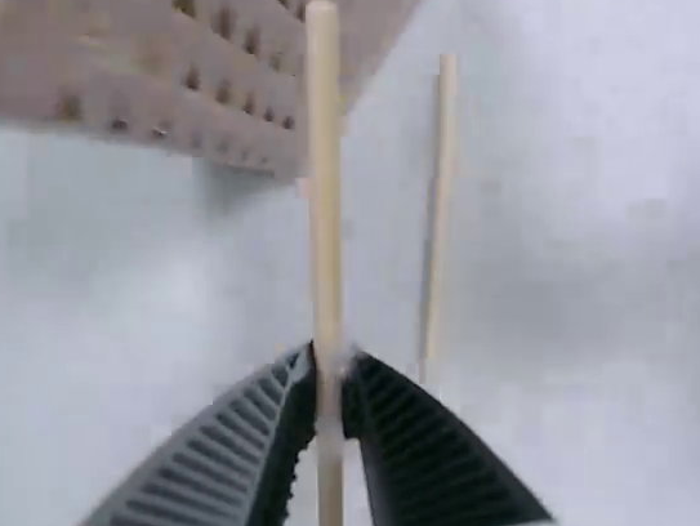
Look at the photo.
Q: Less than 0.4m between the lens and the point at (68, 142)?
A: yes
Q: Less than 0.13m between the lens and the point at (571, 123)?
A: no
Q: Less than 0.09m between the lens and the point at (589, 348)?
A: no
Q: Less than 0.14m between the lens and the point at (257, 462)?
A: yes
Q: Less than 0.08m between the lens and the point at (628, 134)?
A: no
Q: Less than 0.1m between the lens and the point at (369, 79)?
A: no
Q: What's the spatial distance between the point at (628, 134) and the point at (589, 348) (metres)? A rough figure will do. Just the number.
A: 0.08
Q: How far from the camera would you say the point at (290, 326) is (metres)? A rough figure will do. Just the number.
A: 0.25
